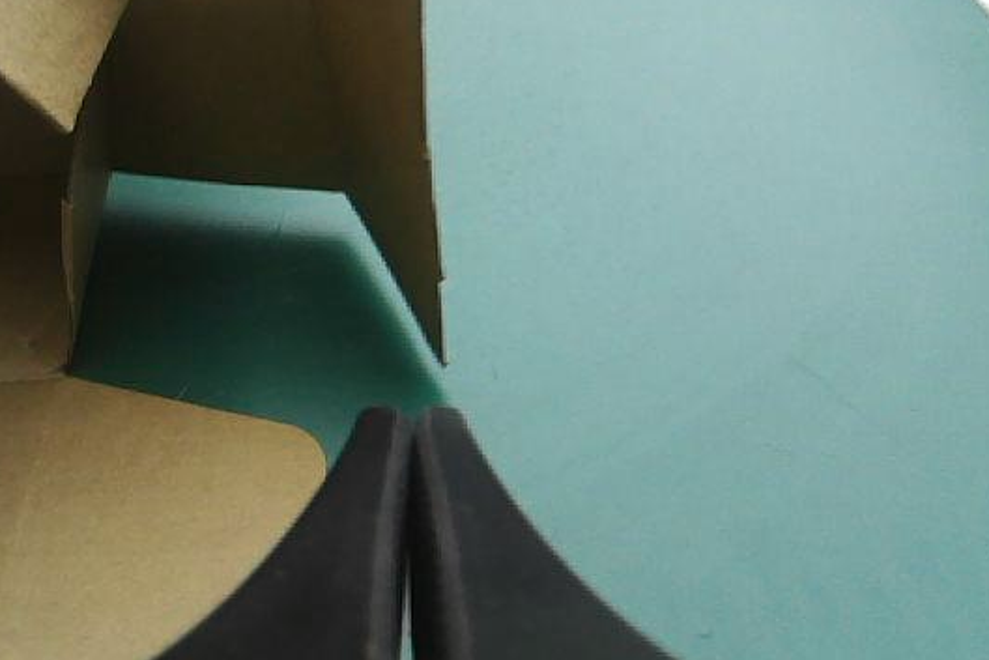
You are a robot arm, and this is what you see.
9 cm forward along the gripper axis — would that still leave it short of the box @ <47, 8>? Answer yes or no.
yes
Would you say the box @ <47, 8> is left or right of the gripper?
left
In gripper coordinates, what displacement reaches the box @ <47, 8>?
left 9.2 cm, up 4.2 cm and forward 14.0 cm
